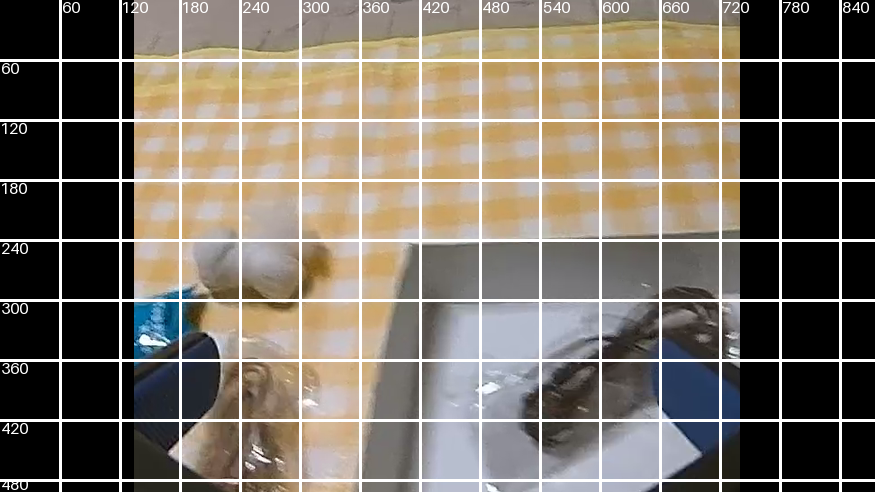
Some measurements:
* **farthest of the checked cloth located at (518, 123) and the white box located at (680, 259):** the checked cloth
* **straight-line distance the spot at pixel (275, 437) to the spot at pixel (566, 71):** 35.4 cm
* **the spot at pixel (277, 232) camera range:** 40.0 cm
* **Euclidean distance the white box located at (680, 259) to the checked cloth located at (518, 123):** 18.7 cm
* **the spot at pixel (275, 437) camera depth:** 32.5 cm
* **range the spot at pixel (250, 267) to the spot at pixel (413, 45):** 27.7 cm
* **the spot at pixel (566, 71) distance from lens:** 51.4 cm
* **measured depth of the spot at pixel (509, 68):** 52.7 cm
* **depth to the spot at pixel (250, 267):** 38.9 cm
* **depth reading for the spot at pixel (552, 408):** 30.9 cm
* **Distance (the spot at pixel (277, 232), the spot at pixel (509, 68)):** 24.1 cm
